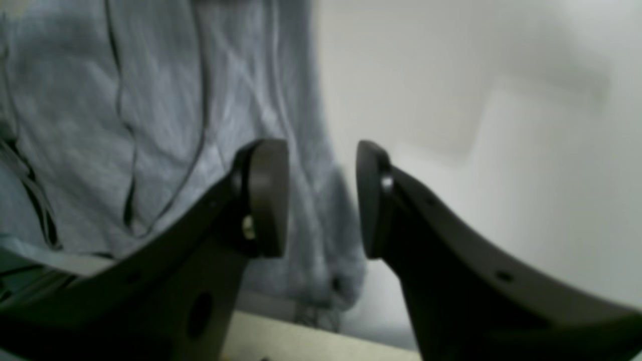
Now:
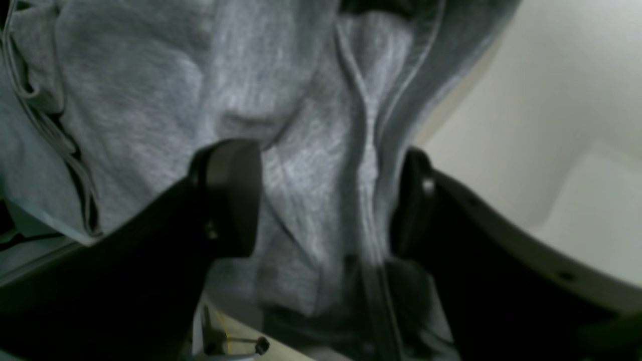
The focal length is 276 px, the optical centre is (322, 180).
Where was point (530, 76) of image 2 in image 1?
[334, 51]
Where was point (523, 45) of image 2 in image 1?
[324, 31]
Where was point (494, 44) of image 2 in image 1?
[307, 32]
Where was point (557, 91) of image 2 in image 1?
[352, 57]
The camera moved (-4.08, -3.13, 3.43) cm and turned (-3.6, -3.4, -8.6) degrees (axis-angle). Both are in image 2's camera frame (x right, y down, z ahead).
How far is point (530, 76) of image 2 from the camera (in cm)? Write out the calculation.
Match in image 1: (334, 51)
Lens distortion: small
With the camera's turn undone = (334, 51) rotated by (3.6, 3.4, 8.6) degrees = (372, 33)
Shift in x = 372 - 530 = -158 px
Pixels from centre = 372 - 322 = 50 px
Depth = (focal length · move right - pixels from centre · move ahead) / shift = (276 · (-4.08) - 50 · 3.43) / (-158) = (-1126.08 - 171.5) / (-158) = -1297.58 / (-158) = 8.2 cm
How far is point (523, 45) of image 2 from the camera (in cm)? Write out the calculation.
Match in image 1: (324, 31)
Lens distortion: small
With the camera's turn undone = (324, 31) rotated by (3.6, 3.4, 8.6) degrees = (365, 10)
Shift in x = 365 - 523 = -158 px
Pixels from centre = 365 - 322 = 43 px
Depth = (focal length · move right - pixels from centre · move ahead) / shift = (276 · (-4.08) - 43 · 3.43) / (-158) = (-1126.08 - 147.49) / (-158) = -1273.57 / (-158) = 8.1 cm
